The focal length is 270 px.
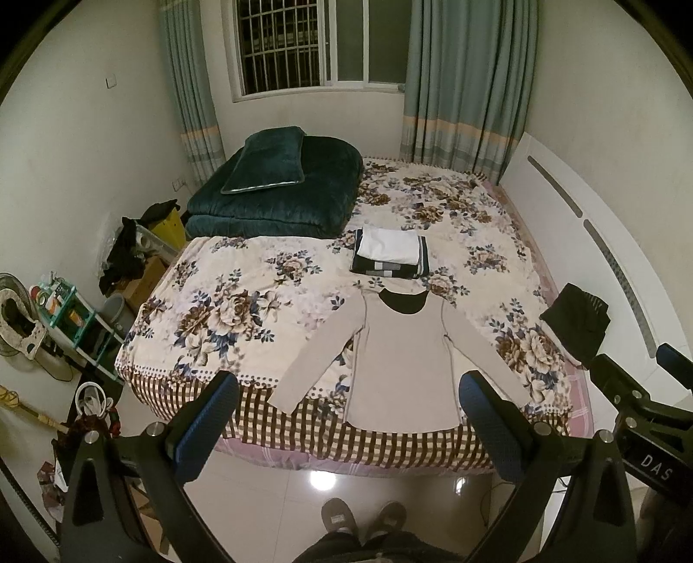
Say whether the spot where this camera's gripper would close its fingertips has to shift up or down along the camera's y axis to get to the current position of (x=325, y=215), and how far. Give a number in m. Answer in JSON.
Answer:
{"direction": "up", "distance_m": 0.354}

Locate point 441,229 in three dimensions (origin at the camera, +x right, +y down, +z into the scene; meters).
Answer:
(0.428, -0.295, 1.173)

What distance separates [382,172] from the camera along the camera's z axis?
150.7 cm

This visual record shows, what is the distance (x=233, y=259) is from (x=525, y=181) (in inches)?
67.71

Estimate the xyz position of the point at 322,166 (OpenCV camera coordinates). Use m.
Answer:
(-0.136, -0.636, 1.227)

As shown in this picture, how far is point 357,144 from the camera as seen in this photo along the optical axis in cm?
179.1

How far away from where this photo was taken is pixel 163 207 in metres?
1.510

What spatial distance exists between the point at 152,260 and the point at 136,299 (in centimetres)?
30.6

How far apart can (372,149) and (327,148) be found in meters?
0.633

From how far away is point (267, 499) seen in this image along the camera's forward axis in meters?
0.955

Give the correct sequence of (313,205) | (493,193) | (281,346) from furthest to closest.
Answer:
(493,193)
(313,205)
(281,346)

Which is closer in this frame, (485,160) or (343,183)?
(343,183)

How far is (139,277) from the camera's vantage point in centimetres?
135.8

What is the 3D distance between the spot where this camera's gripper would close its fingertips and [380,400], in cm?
65.1

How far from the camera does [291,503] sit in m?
0.953

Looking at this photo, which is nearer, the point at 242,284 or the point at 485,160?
the point at 242,284

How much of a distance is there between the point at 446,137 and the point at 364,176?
734 millimetres

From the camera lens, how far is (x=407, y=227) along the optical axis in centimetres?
117.4

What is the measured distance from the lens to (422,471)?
64.6cm

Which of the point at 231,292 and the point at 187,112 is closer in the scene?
the point at 231,292

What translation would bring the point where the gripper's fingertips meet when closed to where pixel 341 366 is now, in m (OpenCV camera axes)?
(-0.024, 0.187, 0.654)

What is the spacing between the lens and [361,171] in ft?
4.724

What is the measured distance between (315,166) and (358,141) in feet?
2.537

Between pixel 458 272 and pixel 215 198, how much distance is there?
1.166 metres

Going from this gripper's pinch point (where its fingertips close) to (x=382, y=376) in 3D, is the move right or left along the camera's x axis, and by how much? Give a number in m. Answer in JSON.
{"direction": "right", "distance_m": 0.098}

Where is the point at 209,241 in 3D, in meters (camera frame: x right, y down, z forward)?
(-0.673, -0.245, 1.140)

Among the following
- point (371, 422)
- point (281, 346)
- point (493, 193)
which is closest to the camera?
point (371, 422)
